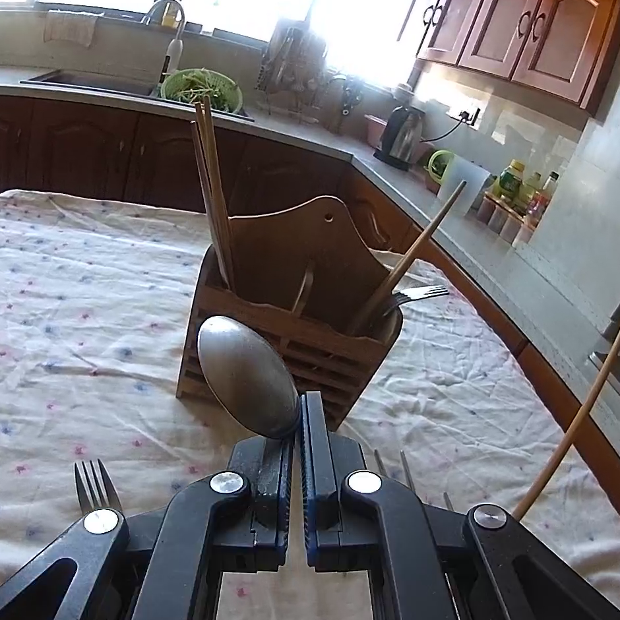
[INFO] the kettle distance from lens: 54 inches.
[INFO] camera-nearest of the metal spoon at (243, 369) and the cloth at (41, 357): The metal spoon.
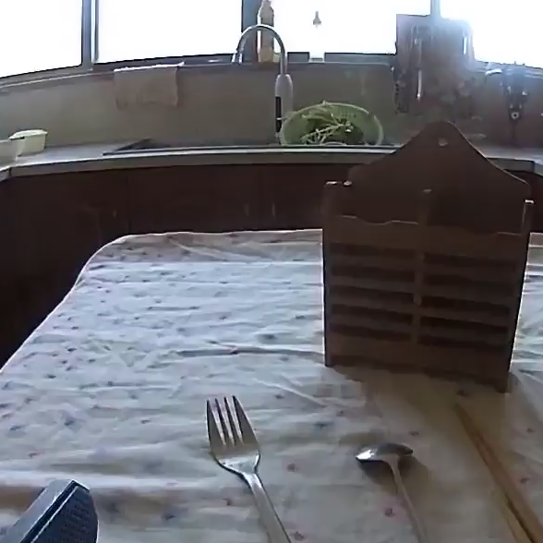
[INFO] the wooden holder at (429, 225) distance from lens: 15 inches.
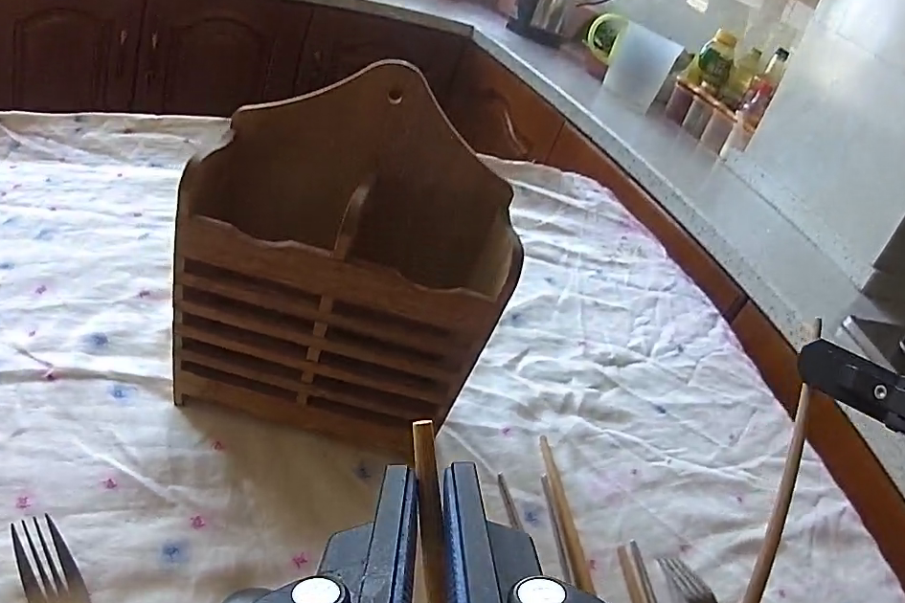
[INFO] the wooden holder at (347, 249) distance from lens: 9 inches.
